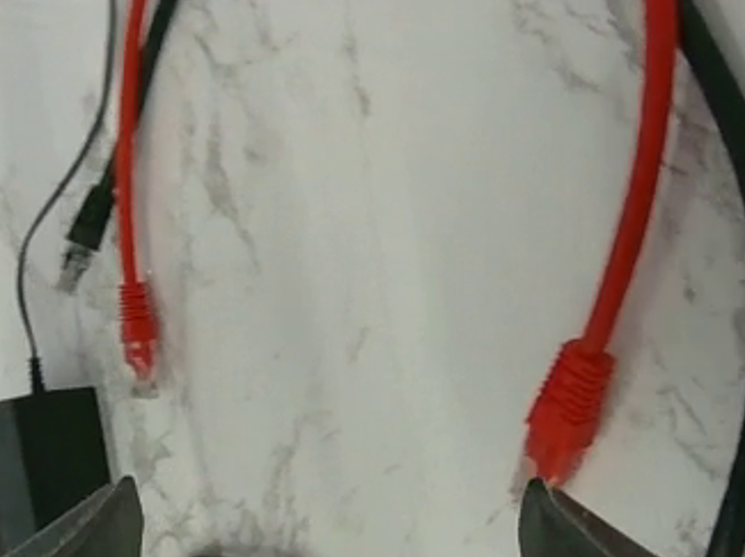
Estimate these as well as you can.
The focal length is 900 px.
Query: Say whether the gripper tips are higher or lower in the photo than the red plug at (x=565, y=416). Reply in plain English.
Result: In the photo, the gripper tips appear lower than the red plug at (x=565, y=416).
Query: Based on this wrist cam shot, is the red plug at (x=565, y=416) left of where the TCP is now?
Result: no
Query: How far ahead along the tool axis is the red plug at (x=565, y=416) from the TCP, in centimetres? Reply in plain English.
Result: The fingertips would draw level with the red plug at (x=565, y=416) after a forward move of 3.6 cm.
